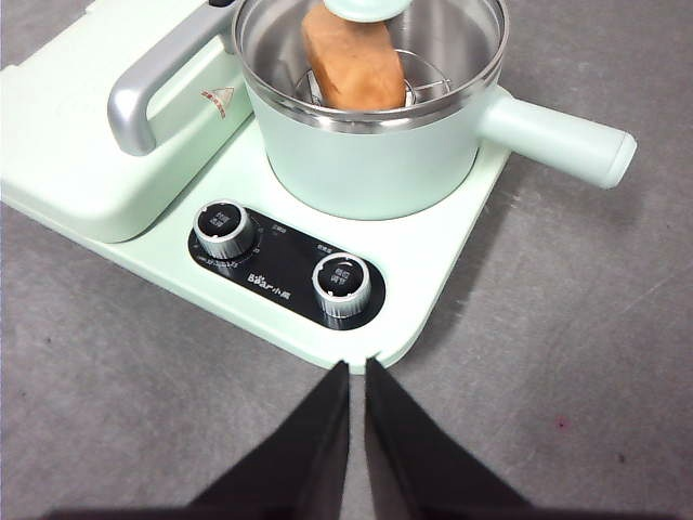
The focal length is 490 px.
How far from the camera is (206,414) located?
31.6cm

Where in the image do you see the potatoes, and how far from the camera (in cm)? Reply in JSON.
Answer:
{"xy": [353, 61], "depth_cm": 28.2}

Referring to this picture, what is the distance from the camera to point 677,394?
1.016 feet

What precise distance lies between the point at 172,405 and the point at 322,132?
0.659 ft

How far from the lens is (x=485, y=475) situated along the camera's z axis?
2.89 inches

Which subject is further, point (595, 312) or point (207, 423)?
point (595, 312)

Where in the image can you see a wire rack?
(429, 77)

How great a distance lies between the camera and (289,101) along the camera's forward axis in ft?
0.826

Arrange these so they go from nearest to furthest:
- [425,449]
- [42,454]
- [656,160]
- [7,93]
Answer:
[425,449], [42,454], [7,93], [656,160]

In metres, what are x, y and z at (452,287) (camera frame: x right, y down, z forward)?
(0.071, 0.021, 0.356)

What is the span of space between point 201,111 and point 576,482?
33.2cm

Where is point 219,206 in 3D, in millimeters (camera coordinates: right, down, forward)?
(-85, -33, 305)

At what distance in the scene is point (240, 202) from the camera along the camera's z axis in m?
0.333

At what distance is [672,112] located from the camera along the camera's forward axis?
0.437 m

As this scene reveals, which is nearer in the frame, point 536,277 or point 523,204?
point 536,277

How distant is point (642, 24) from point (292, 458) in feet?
1.940

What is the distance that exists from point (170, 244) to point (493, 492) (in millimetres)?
287

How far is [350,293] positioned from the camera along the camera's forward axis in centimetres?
27.5

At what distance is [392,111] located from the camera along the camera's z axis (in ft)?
0.791
